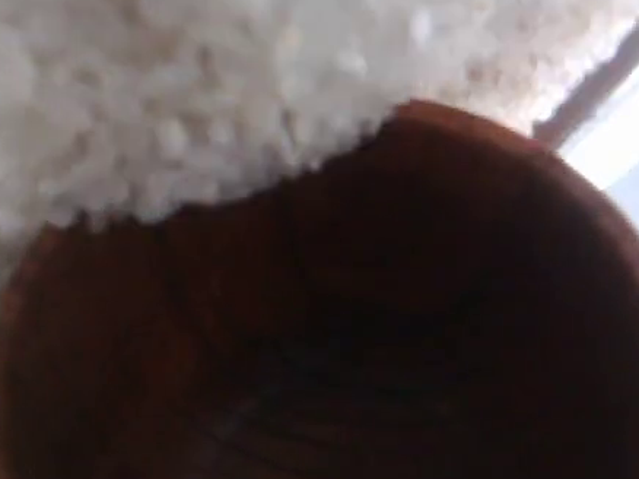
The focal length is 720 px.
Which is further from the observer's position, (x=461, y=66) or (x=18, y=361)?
(x=461, y=66)

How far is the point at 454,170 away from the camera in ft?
0.313

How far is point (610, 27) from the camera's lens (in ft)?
0.382

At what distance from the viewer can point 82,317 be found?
0.090 m

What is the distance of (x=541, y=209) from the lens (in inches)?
3.57

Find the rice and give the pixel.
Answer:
(153, 22)

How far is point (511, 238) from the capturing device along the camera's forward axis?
0.320 ft

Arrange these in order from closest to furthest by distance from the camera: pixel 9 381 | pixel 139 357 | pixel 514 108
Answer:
pixel 9 381 → pixel 139 357 → pixel 514 108

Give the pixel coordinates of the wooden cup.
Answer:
(343, 359)

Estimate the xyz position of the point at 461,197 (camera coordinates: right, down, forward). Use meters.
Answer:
(0.019, -0.006, 0.098)

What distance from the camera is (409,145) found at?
0.096 metres

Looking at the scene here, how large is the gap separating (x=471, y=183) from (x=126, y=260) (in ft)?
0.153

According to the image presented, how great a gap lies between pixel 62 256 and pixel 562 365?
0.209 ft

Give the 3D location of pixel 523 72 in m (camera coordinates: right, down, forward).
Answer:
(0.033, -0.027, 0.116)

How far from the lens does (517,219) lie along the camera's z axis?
3.74 inches

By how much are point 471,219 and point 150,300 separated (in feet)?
0.149

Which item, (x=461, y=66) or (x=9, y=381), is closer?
(x=9, y=381)

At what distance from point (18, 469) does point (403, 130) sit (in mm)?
59

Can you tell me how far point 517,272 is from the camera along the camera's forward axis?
99mm
